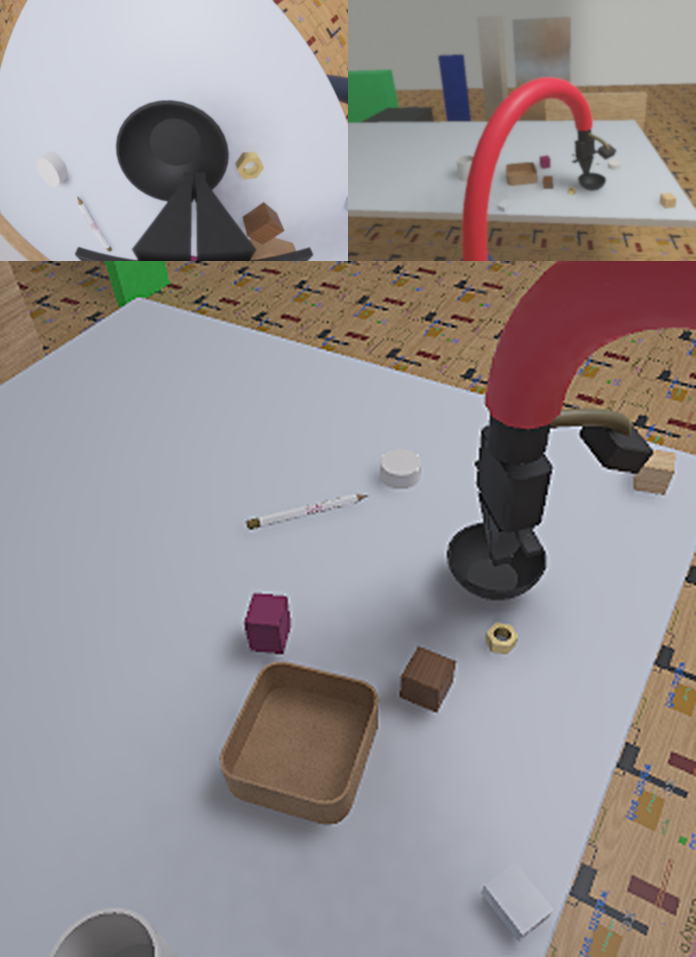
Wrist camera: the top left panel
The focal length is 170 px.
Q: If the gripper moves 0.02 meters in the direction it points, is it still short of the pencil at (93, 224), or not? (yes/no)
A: yes
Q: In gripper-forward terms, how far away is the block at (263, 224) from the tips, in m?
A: 0.014 meters
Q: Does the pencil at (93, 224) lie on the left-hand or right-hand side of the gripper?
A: left
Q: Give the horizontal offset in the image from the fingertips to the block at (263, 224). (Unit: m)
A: right by 0.081 meters
